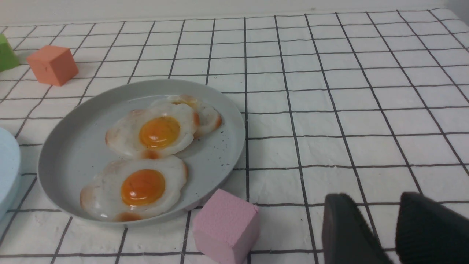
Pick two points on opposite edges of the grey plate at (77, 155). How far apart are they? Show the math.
Real size ≈ 18.3 cm
Edge pixels: (37, 168), (245, 137)
Size in pixels = √((245 - 37)² + (168 - 137)²) = 210 px
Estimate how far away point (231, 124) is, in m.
0.340
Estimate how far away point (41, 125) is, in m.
0.361
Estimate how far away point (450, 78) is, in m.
0.384
